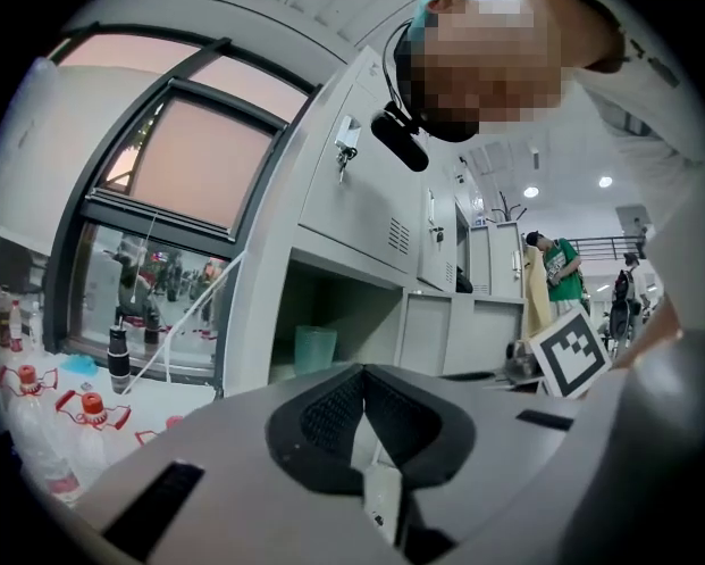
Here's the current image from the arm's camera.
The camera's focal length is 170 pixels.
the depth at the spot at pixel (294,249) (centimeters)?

I'd say 20.5 cm.

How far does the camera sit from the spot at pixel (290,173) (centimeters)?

I'd say 20.1 cm.

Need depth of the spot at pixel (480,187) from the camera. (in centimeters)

423.6 cm, roughly.

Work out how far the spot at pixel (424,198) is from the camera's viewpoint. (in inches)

Depth: 16.6 in.

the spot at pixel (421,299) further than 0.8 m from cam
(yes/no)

No

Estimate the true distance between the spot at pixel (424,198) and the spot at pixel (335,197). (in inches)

Around 12.0 in, point to point.

